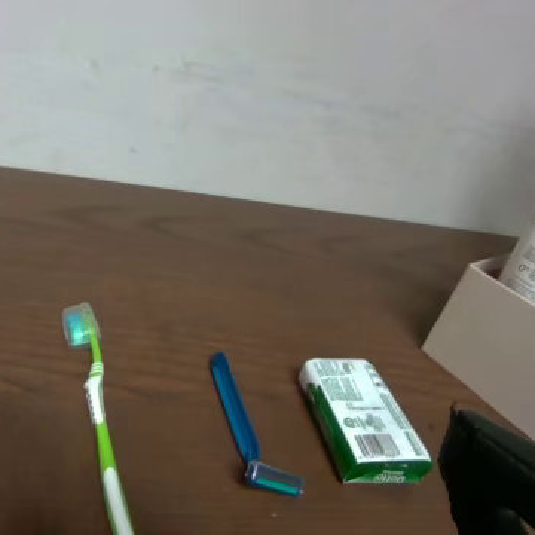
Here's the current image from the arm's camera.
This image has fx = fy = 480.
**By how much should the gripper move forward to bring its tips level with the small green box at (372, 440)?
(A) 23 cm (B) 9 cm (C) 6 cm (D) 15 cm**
(D)

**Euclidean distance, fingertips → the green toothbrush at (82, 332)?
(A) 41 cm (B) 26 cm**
(B)

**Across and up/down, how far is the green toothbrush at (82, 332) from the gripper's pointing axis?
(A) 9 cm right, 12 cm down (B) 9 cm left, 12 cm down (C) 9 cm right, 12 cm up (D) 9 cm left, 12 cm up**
(B)

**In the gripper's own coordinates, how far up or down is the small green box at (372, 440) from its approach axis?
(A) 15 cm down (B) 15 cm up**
(A)

